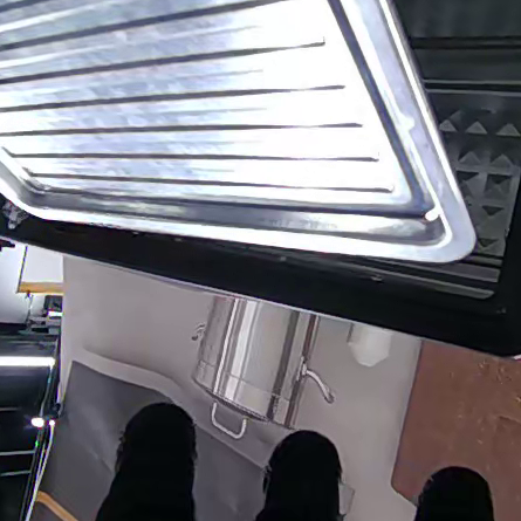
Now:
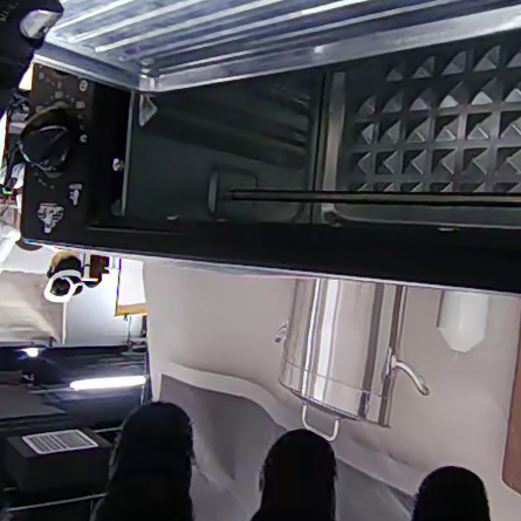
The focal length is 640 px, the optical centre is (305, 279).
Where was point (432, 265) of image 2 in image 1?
[348, 300]
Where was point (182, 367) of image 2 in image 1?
[94, 355]
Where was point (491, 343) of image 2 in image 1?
[393, 361]
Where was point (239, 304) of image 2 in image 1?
[159, 299]
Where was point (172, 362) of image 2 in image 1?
[85, 349]
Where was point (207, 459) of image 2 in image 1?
[110, 447]
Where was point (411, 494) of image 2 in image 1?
hidden
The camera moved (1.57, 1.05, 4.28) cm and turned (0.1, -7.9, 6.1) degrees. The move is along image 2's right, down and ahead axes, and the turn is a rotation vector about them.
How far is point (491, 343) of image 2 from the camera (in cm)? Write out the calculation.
Same point in image 1: (393, 361)
Lens distortion: small
With the camera's turn undone = (393, 361) rotated by (-0.1, 7.9, -6.1) degrees = (494, 350)
Parallax in y = 350 - 343 = 7 px, too small to triangulate
Estimated depth ≈ 59.0 cm
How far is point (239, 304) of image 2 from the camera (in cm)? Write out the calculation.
Same point in image 1: (159, 299)
Lens distortion: small
With the camera's turn undone = (159, 299) rotated by (-0.1, 7.9, -6.1) degrees = (252, 310)
Parallax in x = 252 - 239 = 13 px
Pixels from centre = 252 - 305 = -53 px
Depth = (focal length · move right - pixels from centre · move ahead) / parallax = (640 · 1.57 - (-53) · 4.28) / 13 = (1004.8 - (-226.84)) / 13 = 1231.64 / 13 = 94.7 cm
